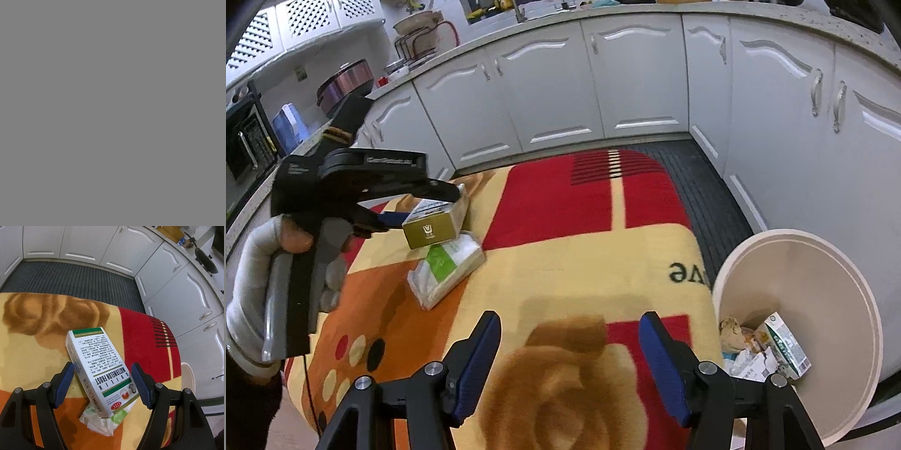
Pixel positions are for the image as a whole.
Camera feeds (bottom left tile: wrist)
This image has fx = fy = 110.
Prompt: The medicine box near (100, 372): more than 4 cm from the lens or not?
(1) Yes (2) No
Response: (1) Yes

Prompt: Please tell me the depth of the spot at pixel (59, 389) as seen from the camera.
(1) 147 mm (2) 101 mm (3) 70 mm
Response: (3) 70 mm

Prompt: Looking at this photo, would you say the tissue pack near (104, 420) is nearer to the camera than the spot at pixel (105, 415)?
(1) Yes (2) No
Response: (2) No

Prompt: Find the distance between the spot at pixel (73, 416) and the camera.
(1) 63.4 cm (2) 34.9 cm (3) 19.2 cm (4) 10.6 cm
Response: (4) 10.6 cm

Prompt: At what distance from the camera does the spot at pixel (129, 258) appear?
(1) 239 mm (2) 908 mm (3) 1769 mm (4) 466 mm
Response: (2) 908 mm

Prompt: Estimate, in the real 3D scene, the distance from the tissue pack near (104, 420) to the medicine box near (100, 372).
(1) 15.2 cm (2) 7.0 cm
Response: (2) 7.0 cm

